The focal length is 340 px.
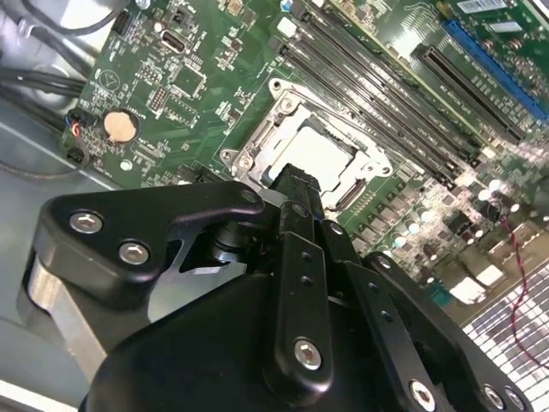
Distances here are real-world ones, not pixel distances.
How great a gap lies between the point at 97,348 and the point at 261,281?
0.129ft

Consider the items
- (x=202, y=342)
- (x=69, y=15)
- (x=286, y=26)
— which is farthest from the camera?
(x=69, y=15)

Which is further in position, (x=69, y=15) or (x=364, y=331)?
(x=69, y=15)

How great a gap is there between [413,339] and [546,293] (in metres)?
0.261

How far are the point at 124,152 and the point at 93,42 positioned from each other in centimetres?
7.1

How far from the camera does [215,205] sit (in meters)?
0.102

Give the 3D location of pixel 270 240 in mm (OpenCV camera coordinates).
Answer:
(-1, 12, 112)

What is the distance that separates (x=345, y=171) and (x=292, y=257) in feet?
0.492

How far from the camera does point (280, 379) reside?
0.061 m

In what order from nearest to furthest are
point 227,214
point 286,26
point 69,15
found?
point 227,214 → point 286,26 → point 69,15

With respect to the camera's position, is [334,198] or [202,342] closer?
[202,342]

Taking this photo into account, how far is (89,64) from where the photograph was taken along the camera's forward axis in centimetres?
22.1

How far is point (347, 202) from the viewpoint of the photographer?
243 millimetres

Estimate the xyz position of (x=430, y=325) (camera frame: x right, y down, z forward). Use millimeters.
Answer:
(47, 36, 100)

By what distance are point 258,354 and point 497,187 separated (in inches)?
9.16

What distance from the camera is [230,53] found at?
0.205 m

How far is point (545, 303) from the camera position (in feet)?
0.939

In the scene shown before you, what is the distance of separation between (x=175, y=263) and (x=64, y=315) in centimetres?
3.2

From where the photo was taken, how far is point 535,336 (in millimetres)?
301

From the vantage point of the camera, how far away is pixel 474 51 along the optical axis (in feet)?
0.649

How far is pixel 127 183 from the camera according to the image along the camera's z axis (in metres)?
0.242

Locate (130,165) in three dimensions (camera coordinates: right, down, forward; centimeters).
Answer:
(-9.9, -2.7, 23.5)

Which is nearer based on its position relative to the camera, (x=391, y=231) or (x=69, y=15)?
(x=69, y=15)
